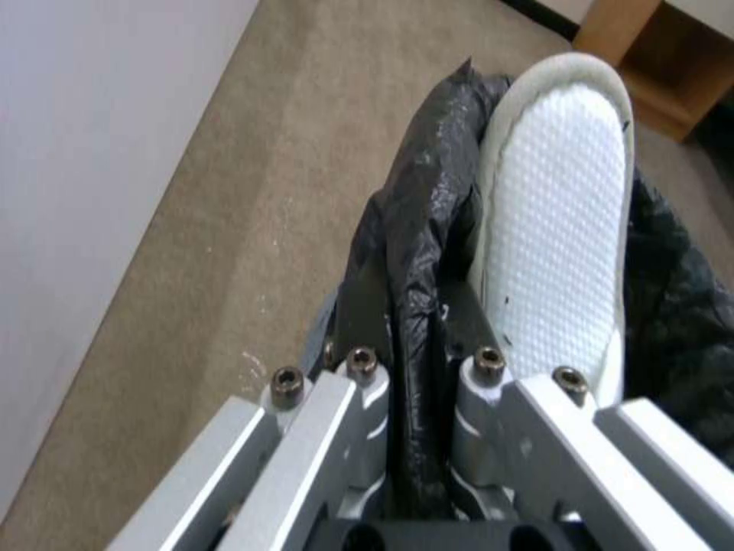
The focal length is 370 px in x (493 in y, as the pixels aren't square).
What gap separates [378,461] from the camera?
0.092 metres

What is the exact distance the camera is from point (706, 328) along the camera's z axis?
0.626ft

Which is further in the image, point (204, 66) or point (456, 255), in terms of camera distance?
point (204, 66)

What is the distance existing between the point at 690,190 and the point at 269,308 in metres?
1.447

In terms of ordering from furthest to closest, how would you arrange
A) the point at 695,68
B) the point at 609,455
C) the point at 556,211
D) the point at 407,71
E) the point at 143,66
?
the point at 695,68
the point at 407,71
the point at 143,66
the point at 556,211
the point at 609,455

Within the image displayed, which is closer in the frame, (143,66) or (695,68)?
(143,66)

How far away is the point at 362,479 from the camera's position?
9.0 centimetres

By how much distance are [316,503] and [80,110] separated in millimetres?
444

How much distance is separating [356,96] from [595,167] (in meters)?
0.842

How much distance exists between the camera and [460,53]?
1.184 metres

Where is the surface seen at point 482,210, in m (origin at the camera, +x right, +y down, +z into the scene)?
(0.041, -0.016, 0.134)

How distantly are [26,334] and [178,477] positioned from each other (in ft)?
1.428

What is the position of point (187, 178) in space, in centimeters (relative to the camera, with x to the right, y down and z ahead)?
(-32.0, -12.4, 67.0)

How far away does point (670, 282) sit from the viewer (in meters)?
0.196

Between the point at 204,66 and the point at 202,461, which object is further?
the point at 204,66

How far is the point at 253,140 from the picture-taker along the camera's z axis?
2.479 ft

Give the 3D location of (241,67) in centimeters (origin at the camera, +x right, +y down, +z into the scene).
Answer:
(-27.9, -34.1, 83.7)

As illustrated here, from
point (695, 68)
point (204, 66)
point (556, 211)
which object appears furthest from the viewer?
point (695, 68)

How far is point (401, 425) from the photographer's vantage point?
9.7 centimetres

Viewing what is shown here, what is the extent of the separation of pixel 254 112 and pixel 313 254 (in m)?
0.289

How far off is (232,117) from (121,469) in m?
0.520

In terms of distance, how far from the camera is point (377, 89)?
0.965 m

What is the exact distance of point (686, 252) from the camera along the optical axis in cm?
18.8
